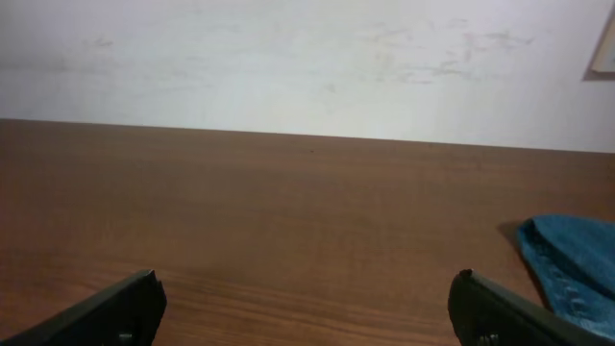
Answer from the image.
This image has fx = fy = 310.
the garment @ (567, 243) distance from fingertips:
34.7 cm.
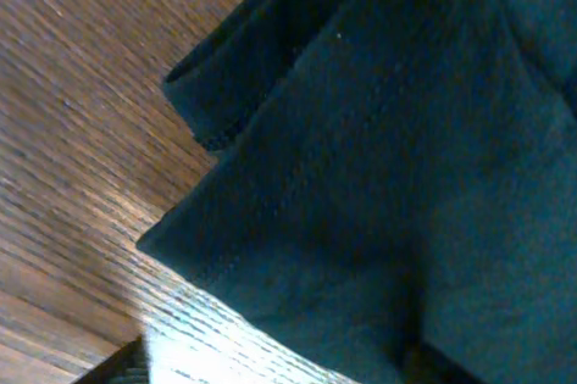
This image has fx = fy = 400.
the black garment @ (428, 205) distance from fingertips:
5.1 cm.
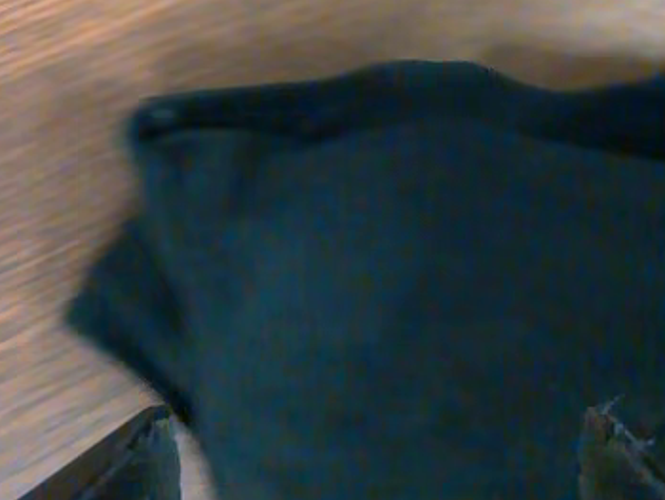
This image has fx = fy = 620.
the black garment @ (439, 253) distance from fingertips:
8.5 cm.
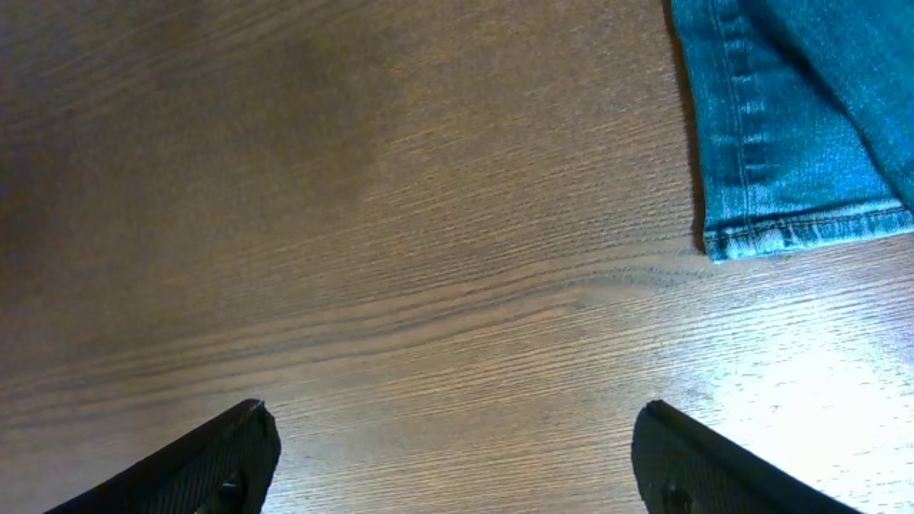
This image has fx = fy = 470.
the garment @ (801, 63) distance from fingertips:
20.5 cm.
